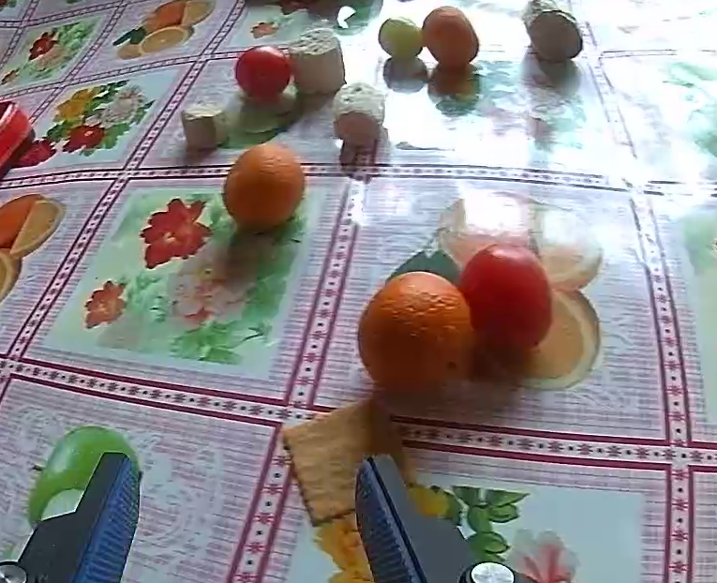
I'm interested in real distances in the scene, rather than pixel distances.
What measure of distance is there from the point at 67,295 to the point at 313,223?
11.2 cm

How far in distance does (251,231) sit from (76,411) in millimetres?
103

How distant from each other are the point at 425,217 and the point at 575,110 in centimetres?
11.3

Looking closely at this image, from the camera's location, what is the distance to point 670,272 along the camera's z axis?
20.0 cm

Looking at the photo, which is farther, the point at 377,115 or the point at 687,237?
the point at 377,115

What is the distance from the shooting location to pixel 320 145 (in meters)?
0.274

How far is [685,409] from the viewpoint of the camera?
0.164 meters

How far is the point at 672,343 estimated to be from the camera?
180 mm

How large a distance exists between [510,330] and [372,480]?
81mm

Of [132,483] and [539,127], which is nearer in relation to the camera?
[132,483]

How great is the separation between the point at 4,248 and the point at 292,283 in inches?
6.42

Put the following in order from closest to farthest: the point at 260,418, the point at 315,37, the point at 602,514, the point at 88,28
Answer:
the point at 602,514, the point at 260,418, the point at 315,37, the point at 88,28

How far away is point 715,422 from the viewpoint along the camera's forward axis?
0.160m

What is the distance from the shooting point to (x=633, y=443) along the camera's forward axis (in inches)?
6.32

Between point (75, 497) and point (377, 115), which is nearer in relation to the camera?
point (75, 497)

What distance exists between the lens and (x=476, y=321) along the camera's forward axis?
0.176 m

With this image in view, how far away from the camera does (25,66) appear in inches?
16.93

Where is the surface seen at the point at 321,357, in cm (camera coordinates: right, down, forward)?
(-1.2, 2.2, 19.4)

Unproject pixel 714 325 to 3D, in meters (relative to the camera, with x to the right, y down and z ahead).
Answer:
(0.132, 0.010, 0.182)

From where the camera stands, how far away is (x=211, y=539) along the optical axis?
0.509 ft

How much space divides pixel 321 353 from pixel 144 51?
31.7cm

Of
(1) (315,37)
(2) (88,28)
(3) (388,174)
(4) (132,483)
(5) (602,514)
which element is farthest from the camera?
(2) (88,28)

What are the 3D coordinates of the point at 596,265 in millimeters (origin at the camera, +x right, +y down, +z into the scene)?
(91, -10, 206)
